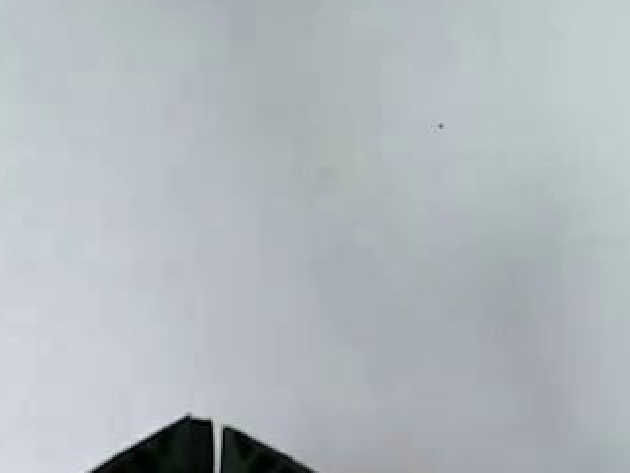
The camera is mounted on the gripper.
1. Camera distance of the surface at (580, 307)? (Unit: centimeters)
22.5 centimeters, roughly.
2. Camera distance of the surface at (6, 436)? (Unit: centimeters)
22.3 centimeters, roughly.
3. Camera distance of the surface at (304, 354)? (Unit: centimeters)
22.3 centimeters, roughly.
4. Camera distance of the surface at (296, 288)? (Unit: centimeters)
22.3 centimeters, roughly.
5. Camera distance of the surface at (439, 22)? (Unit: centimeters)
22.3 centimeters, roughly.
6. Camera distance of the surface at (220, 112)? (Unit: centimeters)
22.2 centimeters, roughly.
